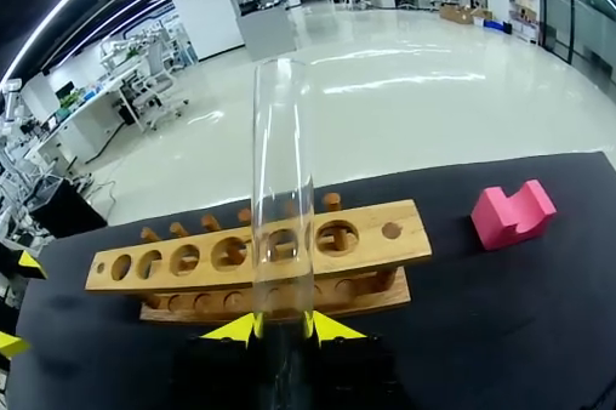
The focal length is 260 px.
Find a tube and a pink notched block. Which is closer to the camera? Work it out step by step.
Tube: at (284, 211), depth ≈ 11.2 cm
Pink notched block: at (505, 218), depth ≈ 15.2 cm
Depths: 11.2 < 15.2
Answer: tube
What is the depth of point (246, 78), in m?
2.696
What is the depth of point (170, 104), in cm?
269.0
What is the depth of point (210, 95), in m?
2.635
